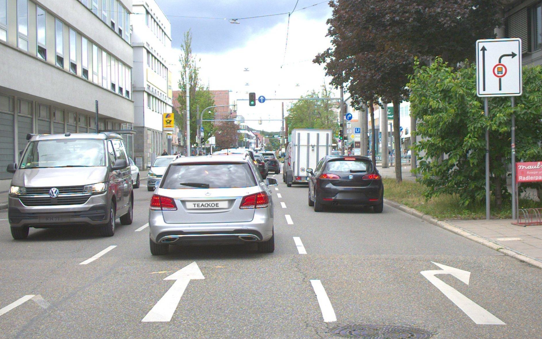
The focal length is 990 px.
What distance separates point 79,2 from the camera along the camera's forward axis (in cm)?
4922

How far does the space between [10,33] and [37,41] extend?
172 inches

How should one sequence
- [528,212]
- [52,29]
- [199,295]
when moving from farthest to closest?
[52,29], [528,212], [199,295]

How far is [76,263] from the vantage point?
13.9 m

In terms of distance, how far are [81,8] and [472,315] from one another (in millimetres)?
42677

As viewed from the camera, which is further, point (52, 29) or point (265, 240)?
point (52, 29)

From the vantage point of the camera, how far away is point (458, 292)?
35.3ft

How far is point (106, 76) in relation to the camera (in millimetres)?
58072

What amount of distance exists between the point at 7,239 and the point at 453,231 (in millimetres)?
8554

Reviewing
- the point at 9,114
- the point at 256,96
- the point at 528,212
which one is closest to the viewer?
the point at 528,212

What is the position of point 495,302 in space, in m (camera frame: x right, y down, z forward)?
(2.30, 1.35, 10.14)

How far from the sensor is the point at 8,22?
36.3 meters

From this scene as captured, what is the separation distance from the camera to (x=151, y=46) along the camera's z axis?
79471mm

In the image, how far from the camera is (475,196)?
21.3m

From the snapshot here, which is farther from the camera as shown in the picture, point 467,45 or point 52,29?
point 52,29

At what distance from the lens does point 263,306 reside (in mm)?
9659

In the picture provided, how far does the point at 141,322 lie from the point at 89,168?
32.9 feet

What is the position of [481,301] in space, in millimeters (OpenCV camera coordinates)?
(2164, 1351, 10172)

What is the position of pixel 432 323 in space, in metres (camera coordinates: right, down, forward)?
(1.43, 1.36, 8.80)

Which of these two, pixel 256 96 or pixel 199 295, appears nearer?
pixel 199 295

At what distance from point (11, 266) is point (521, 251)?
7594mm

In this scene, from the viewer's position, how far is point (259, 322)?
8.78m

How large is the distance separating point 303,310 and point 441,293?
1.97m
